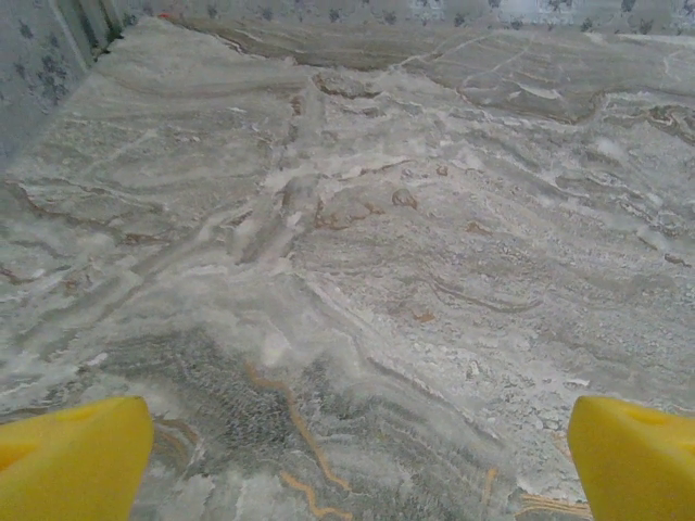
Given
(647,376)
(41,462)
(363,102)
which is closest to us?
(41,462)

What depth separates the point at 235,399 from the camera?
0.543ft

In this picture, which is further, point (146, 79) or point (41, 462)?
point (146, 79)

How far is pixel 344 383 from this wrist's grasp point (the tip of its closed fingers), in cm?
7.8

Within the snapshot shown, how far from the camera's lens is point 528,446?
0.15 m

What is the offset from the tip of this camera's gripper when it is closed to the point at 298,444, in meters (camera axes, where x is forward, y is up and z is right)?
(0.063, -0.032, -0.021)

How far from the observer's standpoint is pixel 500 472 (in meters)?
0.15

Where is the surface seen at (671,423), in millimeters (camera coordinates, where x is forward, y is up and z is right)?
(75, -29, 57)

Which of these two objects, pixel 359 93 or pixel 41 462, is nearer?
pixel 41 462

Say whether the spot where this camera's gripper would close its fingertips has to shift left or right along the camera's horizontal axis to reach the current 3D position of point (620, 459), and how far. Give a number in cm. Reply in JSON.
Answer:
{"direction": "right", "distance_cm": 4.7}

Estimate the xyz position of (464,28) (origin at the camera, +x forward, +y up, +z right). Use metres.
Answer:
(0.372, 0.205, 0.098)

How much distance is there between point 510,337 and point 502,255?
0.05 metres

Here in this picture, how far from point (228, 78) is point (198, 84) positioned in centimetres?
2.2

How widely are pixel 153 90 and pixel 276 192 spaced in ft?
0.49

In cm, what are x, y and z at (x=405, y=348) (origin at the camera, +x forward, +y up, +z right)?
(18.0, -3.7, 2.2)

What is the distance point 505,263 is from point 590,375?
62 millimetres

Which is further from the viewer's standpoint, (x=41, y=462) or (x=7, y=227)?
(x=7, y=227)

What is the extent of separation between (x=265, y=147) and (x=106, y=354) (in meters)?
0.15

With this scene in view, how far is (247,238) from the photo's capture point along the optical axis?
0.714 feet

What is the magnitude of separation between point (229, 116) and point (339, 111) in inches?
2.91

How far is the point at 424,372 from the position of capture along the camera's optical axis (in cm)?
17.3

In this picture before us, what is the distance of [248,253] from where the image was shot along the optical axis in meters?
0.21

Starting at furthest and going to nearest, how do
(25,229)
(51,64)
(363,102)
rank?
1. (51,64)
2. (363,102)
3. (25,229)

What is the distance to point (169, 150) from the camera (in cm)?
26.3

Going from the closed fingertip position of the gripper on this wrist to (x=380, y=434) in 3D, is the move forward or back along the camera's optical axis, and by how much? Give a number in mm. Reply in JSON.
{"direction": "forward", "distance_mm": 65}

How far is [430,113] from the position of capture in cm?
28.9

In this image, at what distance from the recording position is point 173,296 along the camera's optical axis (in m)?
0.20
